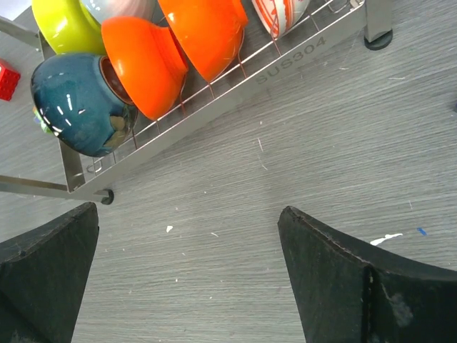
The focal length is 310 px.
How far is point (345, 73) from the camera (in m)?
0.302
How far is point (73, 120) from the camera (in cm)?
30.5
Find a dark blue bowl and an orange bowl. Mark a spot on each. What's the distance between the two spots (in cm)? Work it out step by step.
Dark blue bowl: at (87, 110), depth ≈ 30.5 cm
Orange bowl: at (141, 46), depth ≈ 28.4 cm
Gap across the image ≈ 7.9 cm
Depth gap = 30.5 - 28.4 = 2.1 cm
Straight-line distance = √(gap across the image² + depth gap²) = √(7.9² + 2.1²) = 8.2 cm
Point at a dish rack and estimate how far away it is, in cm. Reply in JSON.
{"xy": [301, 49], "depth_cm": 25.4}
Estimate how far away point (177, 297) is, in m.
0.372
